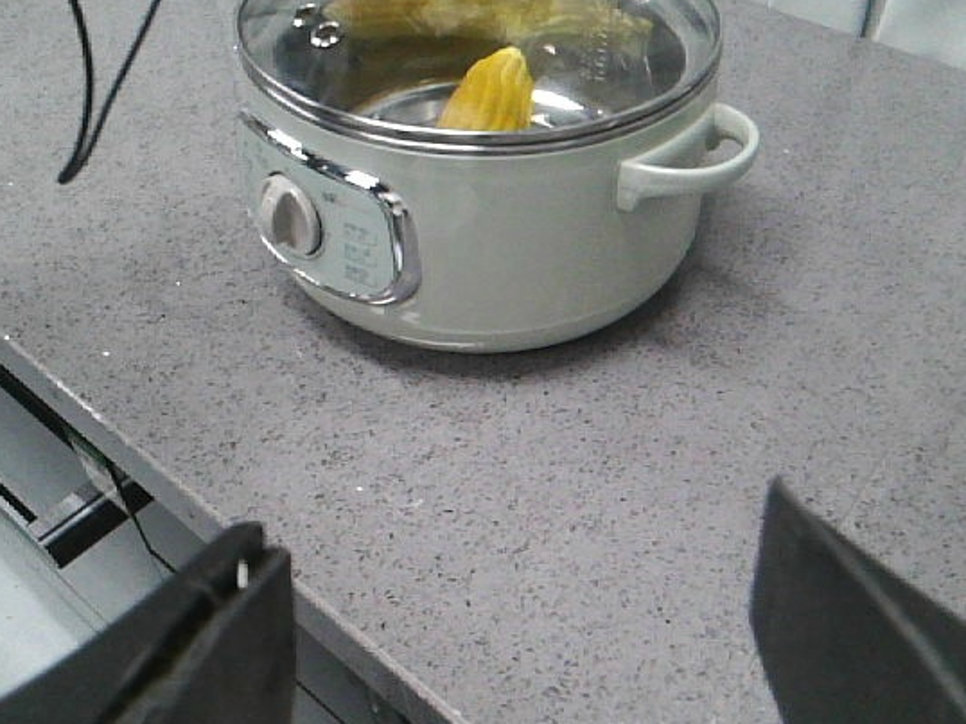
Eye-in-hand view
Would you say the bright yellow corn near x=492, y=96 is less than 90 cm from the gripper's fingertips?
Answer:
yes
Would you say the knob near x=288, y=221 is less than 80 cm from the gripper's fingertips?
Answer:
yes
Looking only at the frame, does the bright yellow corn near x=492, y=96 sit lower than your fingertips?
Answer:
no
